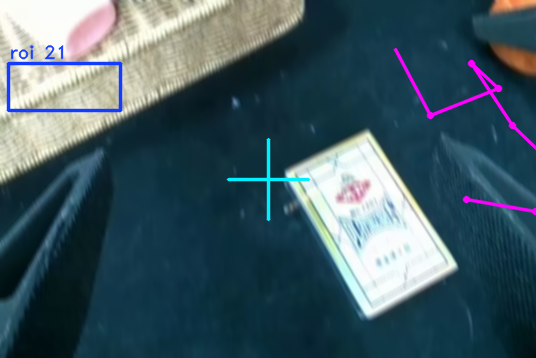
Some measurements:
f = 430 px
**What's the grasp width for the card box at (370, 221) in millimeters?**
62 mm.

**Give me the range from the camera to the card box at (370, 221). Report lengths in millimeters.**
257 mm.

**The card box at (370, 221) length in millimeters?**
97 mm.

